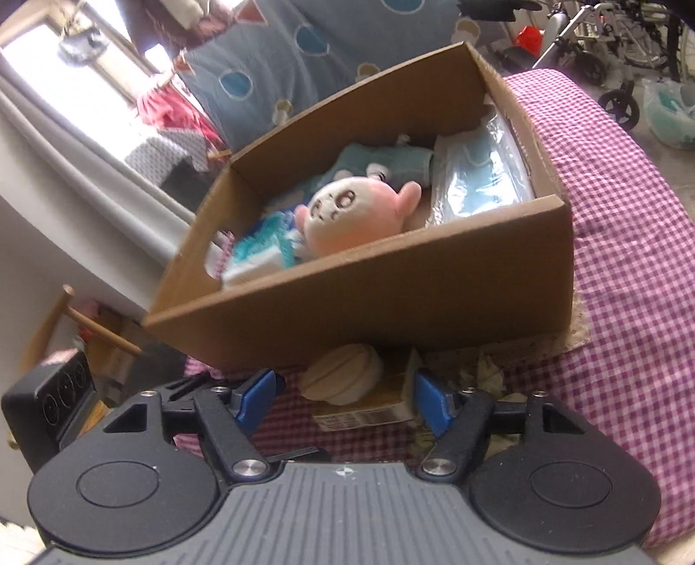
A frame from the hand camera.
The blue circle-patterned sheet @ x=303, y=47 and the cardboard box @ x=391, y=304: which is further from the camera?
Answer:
blue circle-patterned sheet
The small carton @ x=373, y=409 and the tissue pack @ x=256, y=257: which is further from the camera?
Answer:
tissue pack
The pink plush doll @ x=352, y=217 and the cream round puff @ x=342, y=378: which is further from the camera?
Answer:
pink plush doll
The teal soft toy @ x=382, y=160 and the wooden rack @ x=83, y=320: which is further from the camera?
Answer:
wooden rack
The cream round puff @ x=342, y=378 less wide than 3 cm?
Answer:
no
